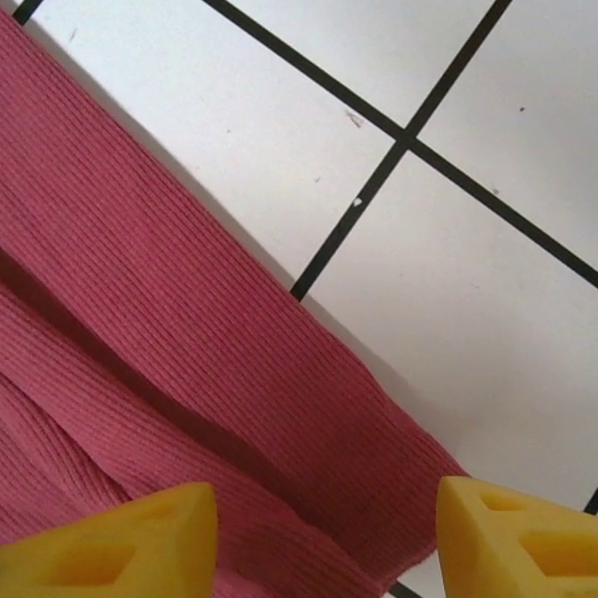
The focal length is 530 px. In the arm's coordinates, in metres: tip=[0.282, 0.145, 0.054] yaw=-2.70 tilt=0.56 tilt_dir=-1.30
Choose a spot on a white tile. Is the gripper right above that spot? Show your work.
White tile: at (595, 110)
Spot straight below the gripper: (308, 465)
Offset right in the image: about 0.082 m
Offset up in the image: about 0.094 m
Image right, in the arm's axes = (cos(yaw), sin(yaw)) = (cos(-2.70), sin(-2.70)) = (-0.904, -0.427)
Image up, in the arm's axes = (-sin(yaw), cos(yaw)) = (0.427, -0.904)
Move = offset right * image right + offset up * image up = 0.082 * (-0.904, -0.427) + 0.094 * (0.427, -0.904) = (-0.034, -0.120) m
Goal = tip + move = (0.282, 0.145) + (-0.034, -0.120) = (0.248, 0.025) m
Distance to move = sqrt((-0.034)^2 + (-0.120)^2) = 0.125 m
Lined up (within 0.02 m)? 0.125 >= 0.02, so no
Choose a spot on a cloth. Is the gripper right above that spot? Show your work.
Cloth: at (92, 353)
Spot straight below the gripper: (308, 465)
Offset right in the image: about -0.053 m
Offset up in the image: about 0.028 m
Image right, in the arm's axes = (cos(yaw), sin(yaw)) = (cos(-2.70), sin(-2.70)) = (-0.904, -0.427)
Image up, in the arm's axes = (-sin(yaw), cos(yaw)) = (0.427, -0.904)
Move = offset right * image right + offset up * image up = -0.053 * (-0.904, -0.427) + 0.028 * (0.427, -0.904) = (0.060, -0.003) m
Goal = tip + move = (0.282, 0.145) + (0.060, -0.003) = (0.342, 0.142) m
Distance to move = sqrt(0.060^2 + (-0.003)^2) = 0.060 m
Lined up (within 0.02 m)? 0.060 >= 0.02, so no
